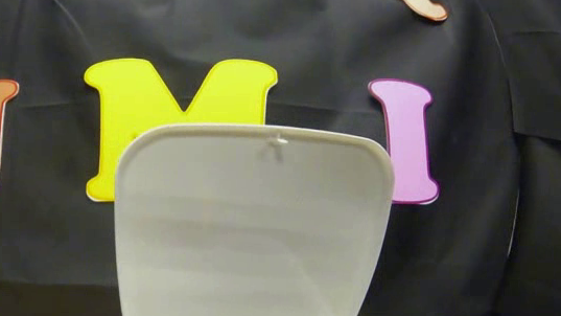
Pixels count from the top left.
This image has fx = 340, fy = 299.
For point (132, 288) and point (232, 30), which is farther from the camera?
point (232, 30)

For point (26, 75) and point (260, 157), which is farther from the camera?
point (26, 75)

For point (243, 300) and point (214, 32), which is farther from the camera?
point (214, 32)

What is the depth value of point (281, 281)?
7.9 inches

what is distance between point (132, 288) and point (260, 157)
4.6 inches

